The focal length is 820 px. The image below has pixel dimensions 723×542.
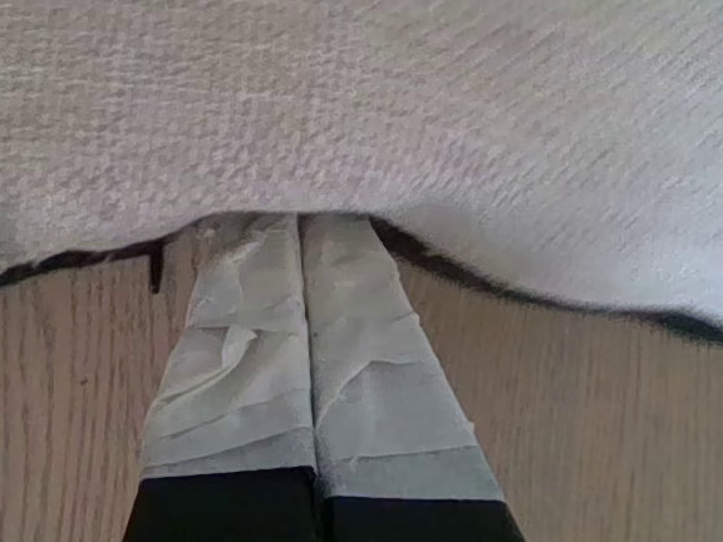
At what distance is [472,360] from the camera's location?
0.397 meters

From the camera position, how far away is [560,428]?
429mm

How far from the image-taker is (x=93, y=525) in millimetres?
309

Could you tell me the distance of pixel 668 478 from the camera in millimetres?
471

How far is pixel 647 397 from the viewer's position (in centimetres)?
45.4

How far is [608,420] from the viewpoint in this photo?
0.444m

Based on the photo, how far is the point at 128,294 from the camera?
0.303 m

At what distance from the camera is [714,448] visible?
48.5 cm
